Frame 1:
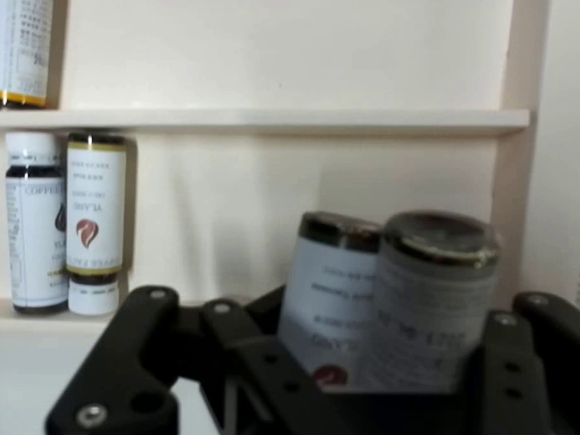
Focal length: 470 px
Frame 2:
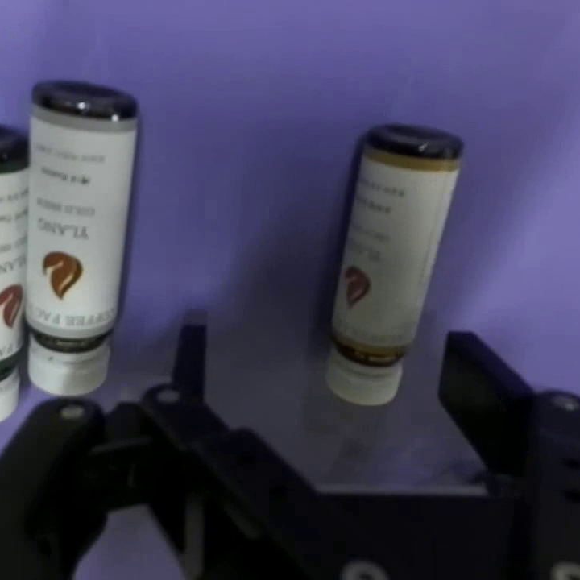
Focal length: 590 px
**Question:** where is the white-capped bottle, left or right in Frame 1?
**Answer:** left

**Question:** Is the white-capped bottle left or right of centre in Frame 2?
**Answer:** right

